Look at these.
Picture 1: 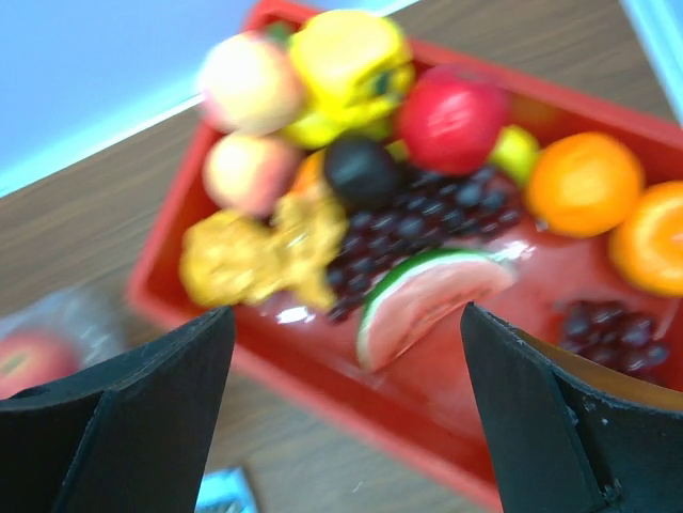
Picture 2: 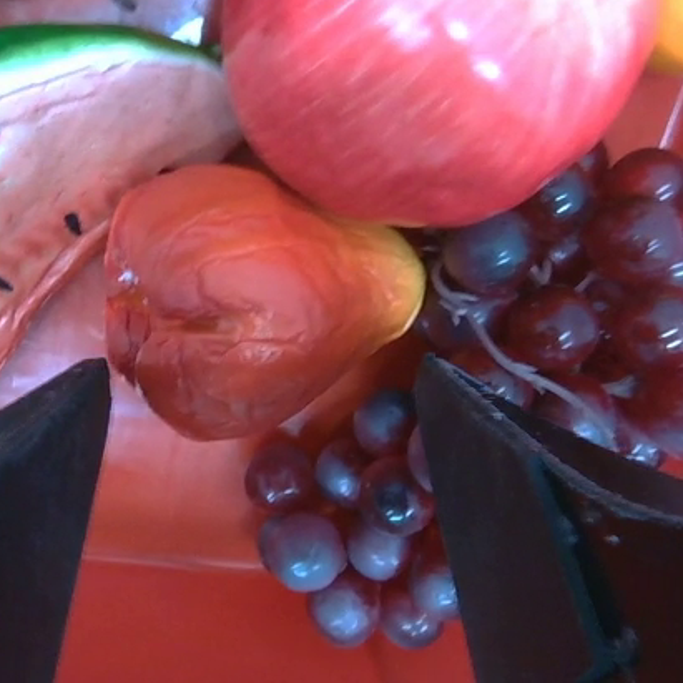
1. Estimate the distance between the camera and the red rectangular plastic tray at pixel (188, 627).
around 183mm
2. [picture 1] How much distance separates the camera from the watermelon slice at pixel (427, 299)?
around 352mm
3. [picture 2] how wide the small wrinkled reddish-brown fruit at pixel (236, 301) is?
around 53mm
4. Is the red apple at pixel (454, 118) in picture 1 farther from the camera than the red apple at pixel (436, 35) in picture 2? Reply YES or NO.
YES
